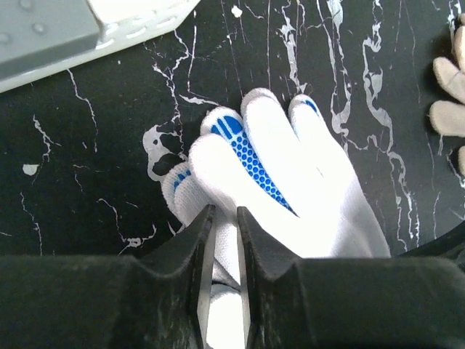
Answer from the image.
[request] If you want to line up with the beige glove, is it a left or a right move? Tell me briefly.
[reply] right
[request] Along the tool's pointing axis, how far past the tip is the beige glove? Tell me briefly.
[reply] Roughly 4.9in ahead of the tips.
